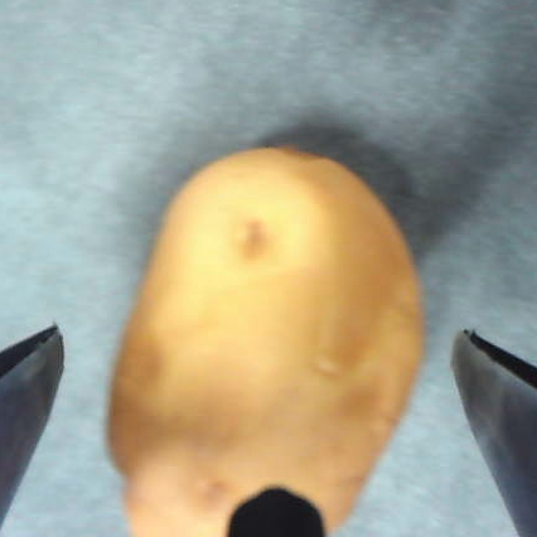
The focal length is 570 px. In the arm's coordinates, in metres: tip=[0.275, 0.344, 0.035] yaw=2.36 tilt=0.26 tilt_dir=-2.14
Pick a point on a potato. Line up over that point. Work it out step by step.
Potato: at (265, 335)
Where the gripper would land: (268, 342)
Offset right in the image ~ 0.001 m
Offset up in the image ~ 0.012 m
Image right, in the arm's axes = (cos(yaw), sin(yaw)) = (cos(2.36), sin(2.36)) = (-0.710, 0.704)
Image up, in the arm's axes = (-sin(yaw), cos(yaw)) = (-0.704, -0.710)
Move = offset right * image right + offset up * image up = 0.001 * (-0.710, 0.704) + 0.012 * (-0.704, -0.710) = (-0.009, -0.008) m
New position = tip + move = (0.275, 0.344) + (-0.009, -0.008) = (0.266, 0.336) m
Length of the move = sqrt((-0.009)**2 + (-0.008)**2) = 0.012 m
Lined up before the move (within 0.02 m)? 0.012 < 0.02, so yes
